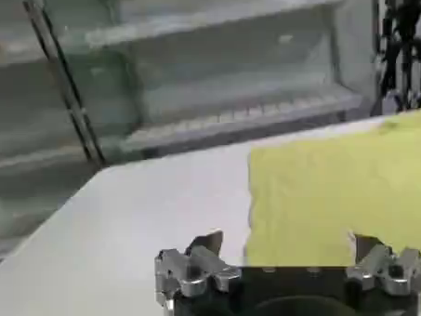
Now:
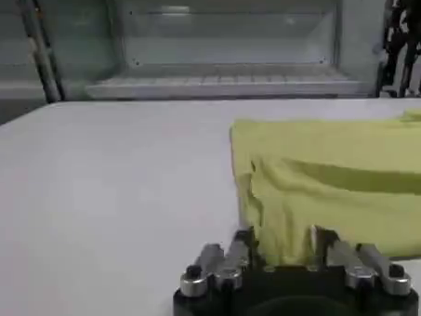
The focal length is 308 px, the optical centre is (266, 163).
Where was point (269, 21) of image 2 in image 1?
[269, 52]
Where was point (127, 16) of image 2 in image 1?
[143, 72]
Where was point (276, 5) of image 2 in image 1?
[273, 36]
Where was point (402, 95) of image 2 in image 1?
[405, 98]
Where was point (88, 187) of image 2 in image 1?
[153, 242]
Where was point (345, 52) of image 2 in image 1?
[344, 68]
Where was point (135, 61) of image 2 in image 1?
[156, 112]
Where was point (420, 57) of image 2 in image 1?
[416, 61]
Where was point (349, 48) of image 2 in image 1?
[348, 64]
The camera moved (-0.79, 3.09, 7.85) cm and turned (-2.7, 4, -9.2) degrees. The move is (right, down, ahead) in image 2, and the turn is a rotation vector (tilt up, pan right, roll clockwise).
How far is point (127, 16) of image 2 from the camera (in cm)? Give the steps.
In image 1: (143, 72)
Lens distortion: small
Without the rotation = (143, 72) rotated by (2.7, -4, 9.2) degrees = (133, 32)
Disparity in y = 32 - 16 = 16 px
Pixels from centre = 32 - 163 = -131 px
Depth = (focal length * move down - pixels from centre * move ahead) / disparity = (308 * 3.09 - (-131) * 7.85) / 16 = (951.72 - (-1028.35)) / 16 = 1980.07 / 16 = 123.8 cm
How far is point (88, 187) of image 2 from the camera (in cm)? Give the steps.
In image 1: (153, 242)
Lens distortion: small
Without the rotation = (153, 242) rotated by (2.7, -4, 9.2) degrees = (119, 208)
Disparity in x = 119 - 88 = 31 px
Pixels from centre = 119 - 266 = -147 px
Depth = (focal length * move right - pixels from centre * move ahead) / disparity = (308 * (-0.79) - (-147) * 7.85) / 31 = (-243.32 - (-1153.95)) / 31 = 910.63 / 31 = 29.4 cm
